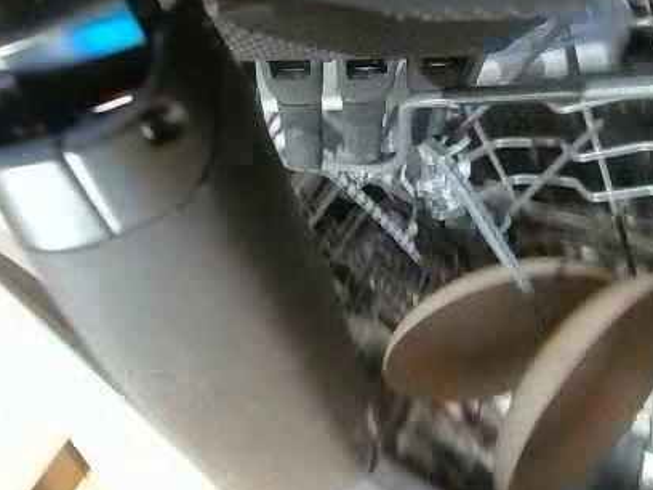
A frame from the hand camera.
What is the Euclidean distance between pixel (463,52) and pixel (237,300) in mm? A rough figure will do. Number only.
50
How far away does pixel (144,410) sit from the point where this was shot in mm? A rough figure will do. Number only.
78
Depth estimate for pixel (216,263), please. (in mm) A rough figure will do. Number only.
61
